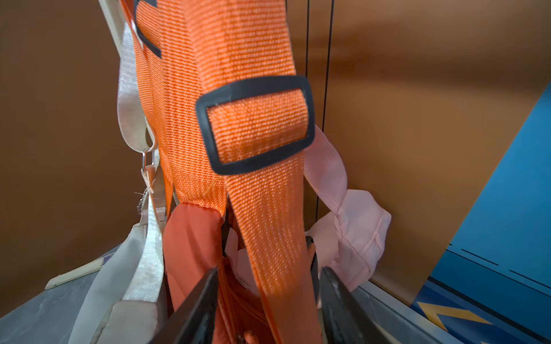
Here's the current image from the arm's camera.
- What is the maximum extent of the black buckle at 240,90?
- 45 mm
- Tell me the distance from the camera to the black buckle at 240,90.
- 67 mm
